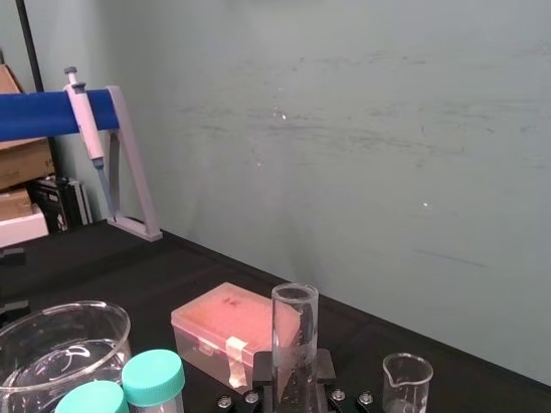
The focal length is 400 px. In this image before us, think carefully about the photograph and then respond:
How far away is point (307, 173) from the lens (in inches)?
33.88

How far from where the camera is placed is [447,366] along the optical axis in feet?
1.276

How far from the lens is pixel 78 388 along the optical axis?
0.206m

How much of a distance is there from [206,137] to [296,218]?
345mm

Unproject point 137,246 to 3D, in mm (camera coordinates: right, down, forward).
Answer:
(-250, 73, 708)

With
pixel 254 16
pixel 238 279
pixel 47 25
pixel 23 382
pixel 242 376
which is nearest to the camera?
pixel 23 382

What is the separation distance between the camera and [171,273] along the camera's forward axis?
60.2 cm

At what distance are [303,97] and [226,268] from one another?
1.311ft

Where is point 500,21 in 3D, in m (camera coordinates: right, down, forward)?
(0.309, -0.255, 0.557)

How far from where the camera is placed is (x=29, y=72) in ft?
6.076

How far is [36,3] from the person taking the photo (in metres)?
1.570

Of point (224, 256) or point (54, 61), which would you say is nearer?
point (224, 256)

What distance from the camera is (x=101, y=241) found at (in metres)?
0.736

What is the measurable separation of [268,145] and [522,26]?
518 mm

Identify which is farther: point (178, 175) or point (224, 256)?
point (178, 175)

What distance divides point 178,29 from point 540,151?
0.862m

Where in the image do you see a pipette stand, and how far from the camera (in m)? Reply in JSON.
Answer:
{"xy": [43, 116], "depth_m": 0.608}

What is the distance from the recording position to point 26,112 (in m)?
0.591

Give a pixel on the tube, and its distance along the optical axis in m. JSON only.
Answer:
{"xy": [294, 349], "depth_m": 0.148}
